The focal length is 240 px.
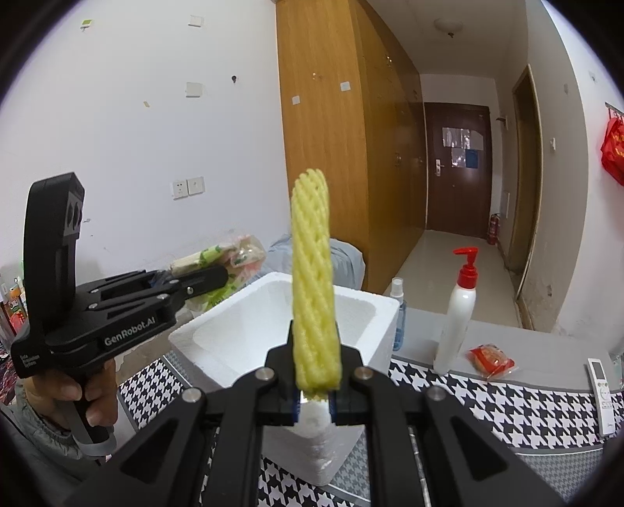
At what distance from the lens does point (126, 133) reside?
67.2 cm

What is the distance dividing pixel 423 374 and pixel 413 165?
8.489 ft

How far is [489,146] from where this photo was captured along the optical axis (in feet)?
7.91

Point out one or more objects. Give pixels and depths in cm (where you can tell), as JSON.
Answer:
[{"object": "houndstooth-patterned cloth", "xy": [507, 406]}, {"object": "red snack packet", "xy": [491, 361], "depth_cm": 27.9}, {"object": "small clear spray bottle", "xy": [399, 312]}, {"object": "white remote control", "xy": [603, 384]}, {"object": "white foam box", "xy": [263, 319], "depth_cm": 30.8}]

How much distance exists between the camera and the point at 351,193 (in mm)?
1374

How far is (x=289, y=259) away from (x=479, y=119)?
134.23 inches

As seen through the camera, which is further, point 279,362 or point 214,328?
point 214,328

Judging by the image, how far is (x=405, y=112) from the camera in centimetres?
186.3

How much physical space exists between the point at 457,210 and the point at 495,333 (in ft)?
11.29

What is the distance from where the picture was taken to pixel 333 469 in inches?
6.93

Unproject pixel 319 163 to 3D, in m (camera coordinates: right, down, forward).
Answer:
(0.045, -0.640, 1.411)

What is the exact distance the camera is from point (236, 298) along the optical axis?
0.27 m

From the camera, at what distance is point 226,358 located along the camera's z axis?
254 mm

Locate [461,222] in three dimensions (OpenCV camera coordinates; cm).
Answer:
(229.9, -65.4, 312.0)

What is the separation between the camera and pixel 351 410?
0.07 meters

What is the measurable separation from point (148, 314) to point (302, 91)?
1.62m

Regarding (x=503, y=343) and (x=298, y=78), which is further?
(x=298, y=78)

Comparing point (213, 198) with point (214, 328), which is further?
point (213, 198)
